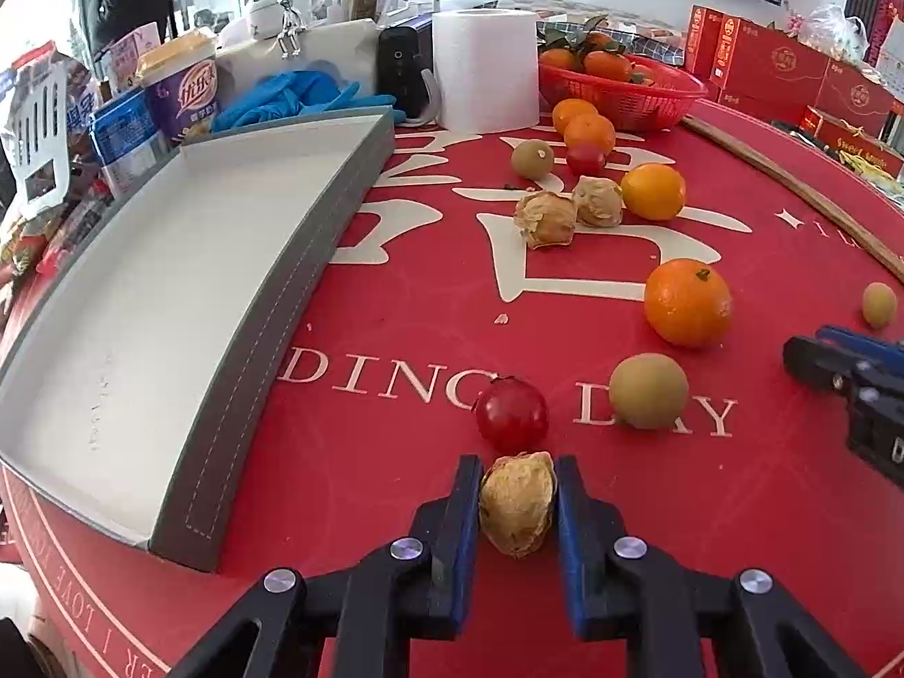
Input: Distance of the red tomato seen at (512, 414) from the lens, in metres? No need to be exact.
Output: about 0.13 metres
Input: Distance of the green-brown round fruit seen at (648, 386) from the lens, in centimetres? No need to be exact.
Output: about 13 centimetres
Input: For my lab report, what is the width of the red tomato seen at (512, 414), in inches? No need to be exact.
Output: about 1 inch
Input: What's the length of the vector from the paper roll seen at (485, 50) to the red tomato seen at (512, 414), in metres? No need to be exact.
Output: about 0.26 metres
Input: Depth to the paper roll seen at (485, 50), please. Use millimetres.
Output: about 237 millimetres
